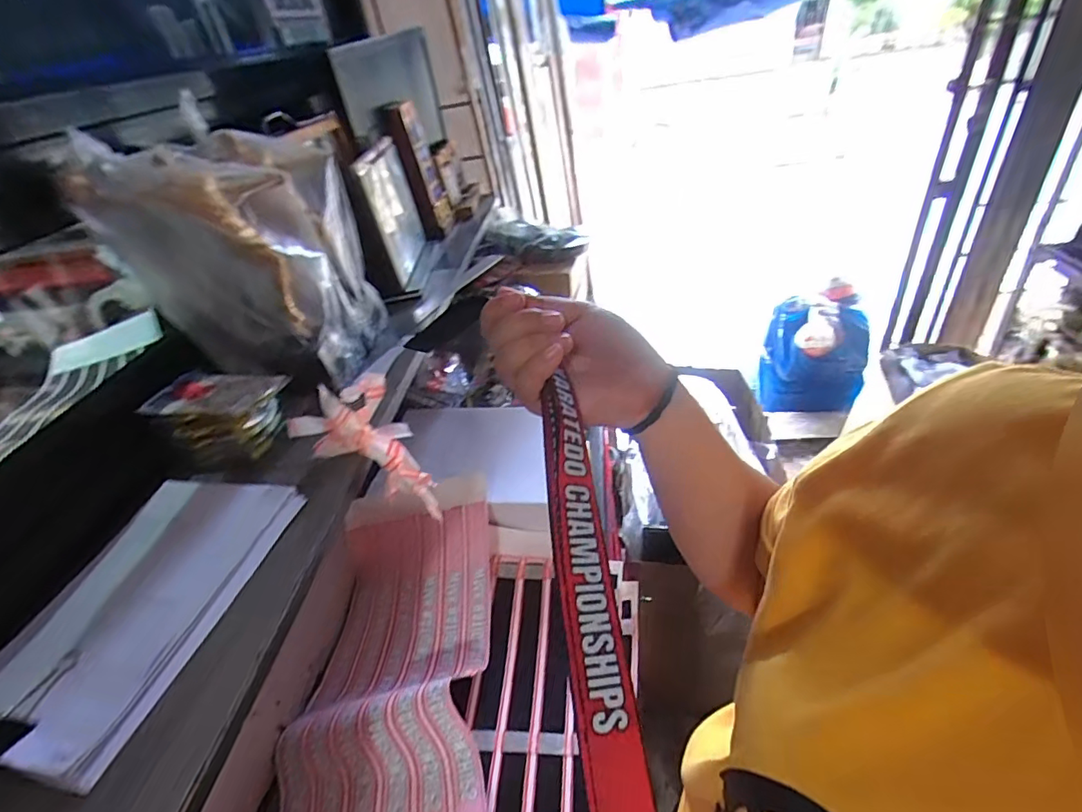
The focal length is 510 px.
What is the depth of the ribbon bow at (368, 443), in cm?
49.6
